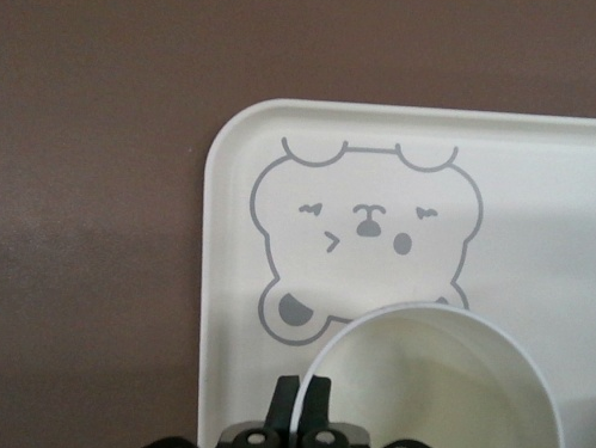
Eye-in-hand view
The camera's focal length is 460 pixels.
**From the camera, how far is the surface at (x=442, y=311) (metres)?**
0.151

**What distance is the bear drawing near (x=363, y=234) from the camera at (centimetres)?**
20.4

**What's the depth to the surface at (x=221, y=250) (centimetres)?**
20.2

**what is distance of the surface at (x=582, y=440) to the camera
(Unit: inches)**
8.0

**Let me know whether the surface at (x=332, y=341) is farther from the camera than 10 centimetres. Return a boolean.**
true

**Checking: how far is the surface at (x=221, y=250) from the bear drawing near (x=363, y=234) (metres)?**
0.062

